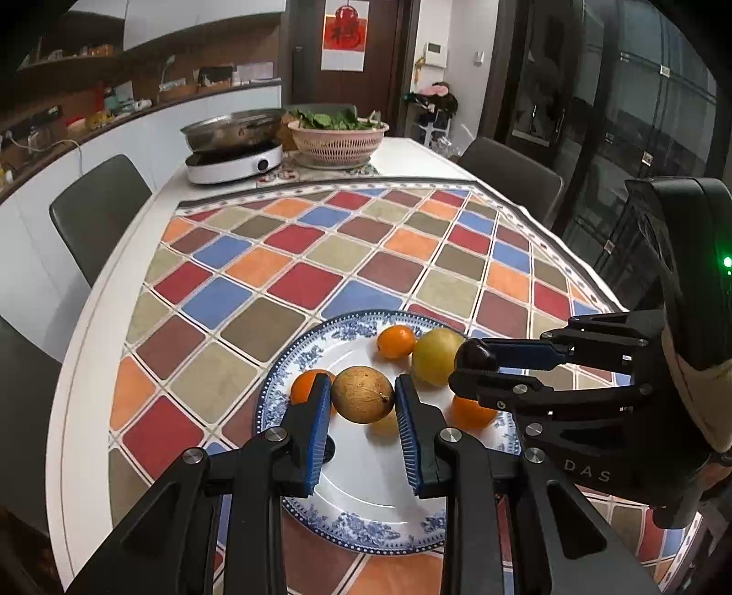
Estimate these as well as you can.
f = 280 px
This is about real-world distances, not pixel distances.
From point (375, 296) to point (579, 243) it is 142.2 centimetres.
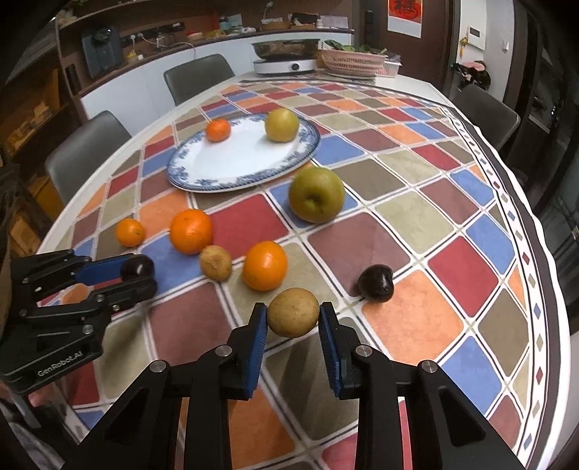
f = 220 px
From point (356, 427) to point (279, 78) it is 85.2 centimetres.
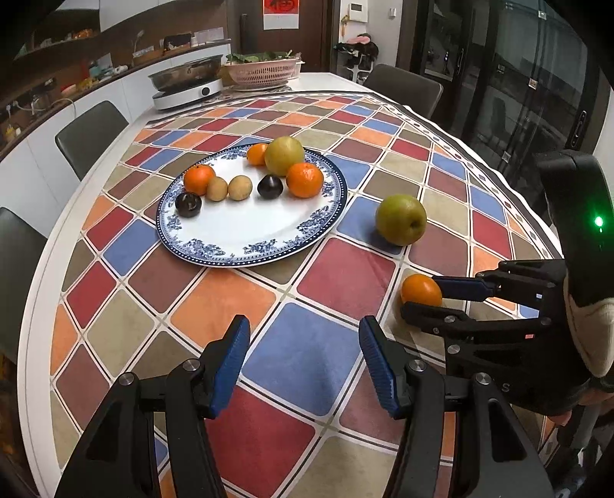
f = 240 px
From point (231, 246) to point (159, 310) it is 8.8 centimetres.
